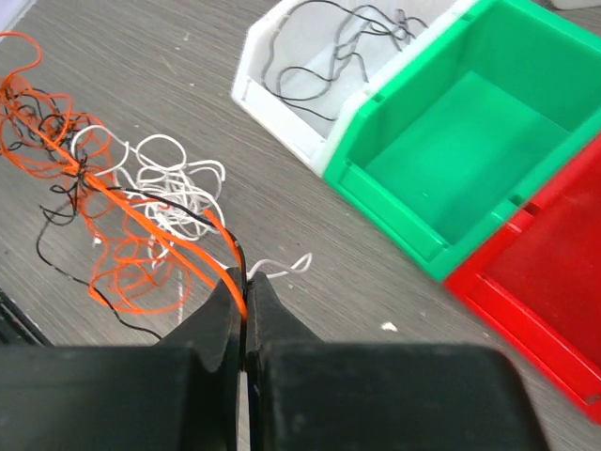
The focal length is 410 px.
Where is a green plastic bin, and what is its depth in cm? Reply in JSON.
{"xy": [471, 127], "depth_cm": 34.2}
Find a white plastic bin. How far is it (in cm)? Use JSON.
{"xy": [308, 133], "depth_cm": 33.2}
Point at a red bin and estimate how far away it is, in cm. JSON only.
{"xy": [557, 281], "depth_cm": 29.3}
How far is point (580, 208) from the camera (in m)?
0.304
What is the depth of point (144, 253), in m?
0.383
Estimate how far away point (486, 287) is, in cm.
26.4
